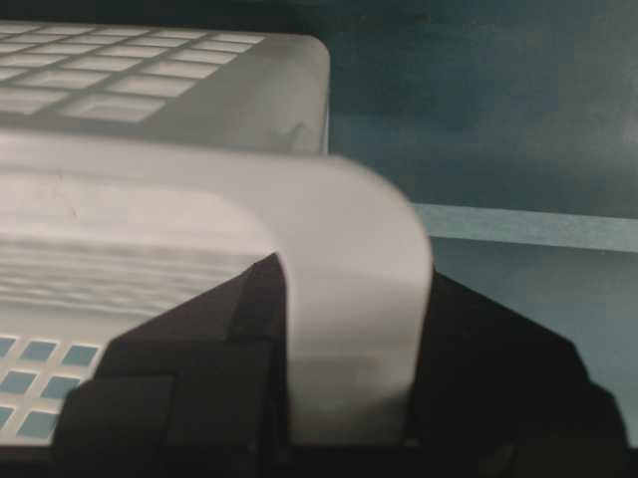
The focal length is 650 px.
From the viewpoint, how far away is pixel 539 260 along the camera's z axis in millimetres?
201

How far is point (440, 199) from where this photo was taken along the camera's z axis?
19.5 cm

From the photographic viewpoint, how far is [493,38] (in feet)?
0.554

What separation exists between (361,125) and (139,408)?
12.4 cm

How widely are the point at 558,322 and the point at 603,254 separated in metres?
0.028

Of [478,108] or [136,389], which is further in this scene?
[478,108]

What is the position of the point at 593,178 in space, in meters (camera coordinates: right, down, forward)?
(0.080, -0.020, 0.185)

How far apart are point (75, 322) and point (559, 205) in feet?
0.543

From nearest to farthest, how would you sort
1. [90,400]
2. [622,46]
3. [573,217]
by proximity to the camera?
1. [90,400]
2. [622,46]
3. [573,217]

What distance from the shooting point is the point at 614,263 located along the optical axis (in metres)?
0.199

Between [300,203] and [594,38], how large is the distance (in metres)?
0.120

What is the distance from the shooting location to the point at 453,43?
0.171m

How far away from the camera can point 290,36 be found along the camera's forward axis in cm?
17.5

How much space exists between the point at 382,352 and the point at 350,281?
0.012 m

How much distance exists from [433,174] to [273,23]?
0.062 meters

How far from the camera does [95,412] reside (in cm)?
8.0

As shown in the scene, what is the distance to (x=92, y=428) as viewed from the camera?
79mm

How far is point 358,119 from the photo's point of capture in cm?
18.5

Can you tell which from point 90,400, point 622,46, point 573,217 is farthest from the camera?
point 573,217

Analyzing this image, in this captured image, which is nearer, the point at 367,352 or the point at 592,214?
the point at 367,352

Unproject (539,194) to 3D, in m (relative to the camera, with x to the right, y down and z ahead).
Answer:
(0.066, -0.016, 0.190)

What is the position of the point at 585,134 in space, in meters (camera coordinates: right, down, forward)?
(0.075, -0.031, 0.179)

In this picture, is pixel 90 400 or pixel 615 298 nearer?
pixel 90 400
